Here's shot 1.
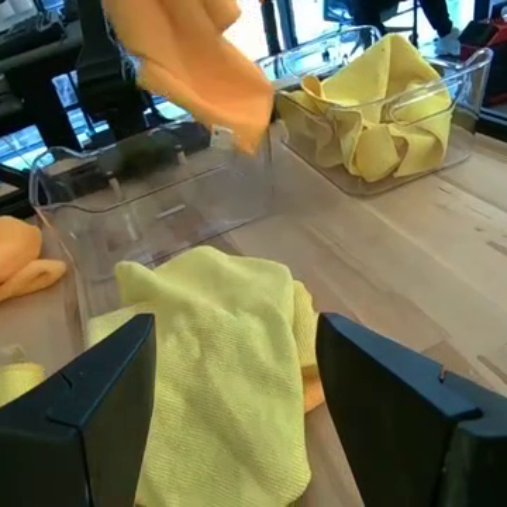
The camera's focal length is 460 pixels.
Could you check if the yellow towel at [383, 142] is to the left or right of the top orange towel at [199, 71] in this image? right
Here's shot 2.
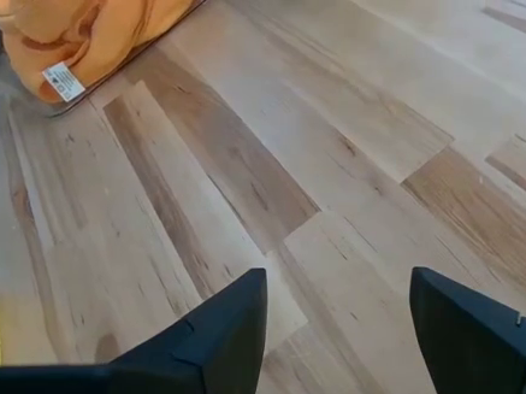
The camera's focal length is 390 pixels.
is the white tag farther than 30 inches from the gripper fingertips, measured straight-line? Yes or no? No
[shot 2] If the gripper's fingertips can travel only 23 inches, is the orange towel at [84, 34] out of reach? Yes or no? No
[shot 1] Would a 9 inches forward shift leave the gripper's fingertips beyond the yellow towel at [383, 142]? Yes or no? No
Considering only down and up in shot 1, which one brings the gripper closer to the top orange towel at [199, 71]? up
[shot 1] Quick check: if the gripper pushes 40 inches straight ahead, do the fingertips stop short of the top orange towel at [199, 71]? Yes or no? No
